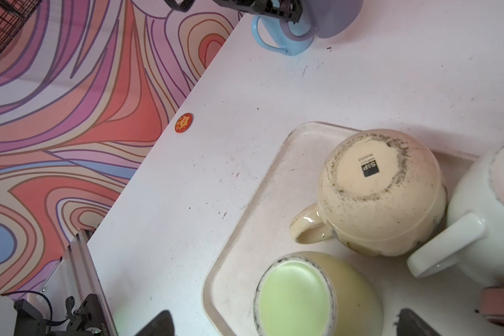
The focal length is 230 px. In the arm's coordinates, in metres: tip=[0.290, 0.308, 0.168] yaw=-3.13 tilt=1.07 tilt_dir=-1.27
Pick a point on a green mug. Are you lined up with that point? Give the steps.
Green mug: pixel (297, 307)
Spot straight below the gripper: (320, 325)
Offset right in the image ≈ -0.014 m
Offset up in the image ≈ 0.010 m
Image right, in the arm's axes = (cos(yaw), sin(yaw)) = (cos(-3.13), sin(-3.13)) = (-1.000, -0.012)
Image up, in the arm's axes = (-sin(yaw), cos(yaw)) = (0.012, -1.000)
Move = offset right * image right + offset up * image up = -0.014 * (-1.000, -0.012) + 0.010 * (0.012, -1.000) = (0.014, -0.010) m
New position = tip + move = (0.290, 0.308) + (0.014, -0.010) = (0.304, 0.298) m
Length of the move = sqrt(0.014^2 + (-0.010)^2) = 0.017 m
Lined up (within 0.02 m)? 0.017 < 0.02, so yes
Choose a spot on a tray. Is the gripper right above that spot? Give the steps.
Tray: pixel (236, 234)
Spot straight below the gripper: (320, 325)
Offset right in the image ≈ -0.143 m
Offset up in the image ≈ 0.108 m
Image right, in the arm's axes = (cos(yaw), sin(yaw)) = (cos(-3.13), sin(-3.13)) = (-1.000, -0.012)
Image up, in the arm's axes = (-sin(yaw), cos(yaw)) = (0.012, -1.000)
Move = offset right * image right + offset up * image up = -0.143 * (-1.000, -0.012) + 0.108 * (0.012, -1.000) = (0.144, -0.106) m
New position = tip + move = (0.290, 0.308) + (0.144, -0.106) = (0.434, 0.202) m
Length of the move = sqrt(0.144^2 + (-0.106)^2) = 0.179 m
Lined up (within 0.02 m)? 0.179 >= 0.02, so no
